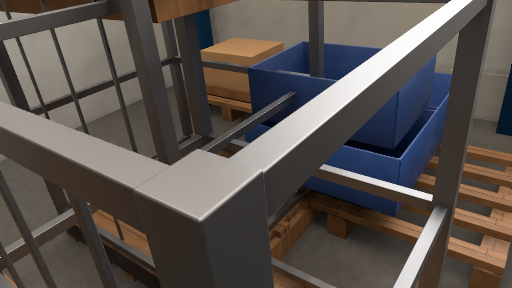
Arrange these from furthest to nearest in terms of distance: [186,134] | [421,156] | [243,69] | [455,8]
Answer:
[186,134], [243,69], [421,156], [455,8]

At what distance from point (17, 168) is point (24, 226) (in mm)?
2716

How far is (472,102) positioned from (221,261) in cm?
80.0

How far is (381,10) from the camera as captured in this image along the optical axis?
118.90 inches

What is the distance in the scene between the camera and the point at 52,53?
3.109 meters

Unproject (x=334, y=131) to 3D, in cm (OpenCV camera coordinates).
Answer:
(6.0, -1.0, 29.4)

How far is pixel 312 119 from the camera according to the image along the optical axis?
281 mm

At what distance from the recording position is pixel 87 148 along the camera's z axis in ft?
0.894

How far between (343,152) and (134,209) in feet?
4.800

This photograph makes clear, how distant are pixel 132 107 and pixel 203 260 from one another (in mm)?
3756

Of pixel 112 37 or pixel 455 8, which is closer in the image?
pixel 455 8

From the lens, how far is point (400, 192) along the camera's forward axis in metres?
1.036

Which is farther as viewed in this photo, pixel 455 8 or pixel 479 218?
pixel 479 218

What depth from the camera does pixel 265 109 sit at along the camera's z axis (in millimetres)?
1535

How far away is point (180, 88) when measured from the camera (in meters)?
2.454

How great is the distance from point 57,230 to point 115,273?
2.947 feet

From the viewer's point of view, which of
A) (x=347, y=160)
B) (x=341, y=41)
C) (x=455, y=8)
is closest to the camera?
(x=455, y=8)

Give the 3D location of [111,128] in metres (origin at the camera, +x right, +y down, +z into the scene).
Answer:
(-1.251, -0.134, 3.344)

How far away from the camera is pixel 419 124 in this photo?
1898 mm

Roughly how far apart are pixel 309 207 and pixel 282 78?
0.691 metres

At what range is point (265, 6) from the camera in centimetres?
364.3

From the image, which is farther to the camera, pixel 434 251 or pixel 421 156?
pixel 421 156

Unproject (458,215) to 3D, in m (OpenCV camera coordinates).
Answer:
(0.925, 0.327, 1.764)
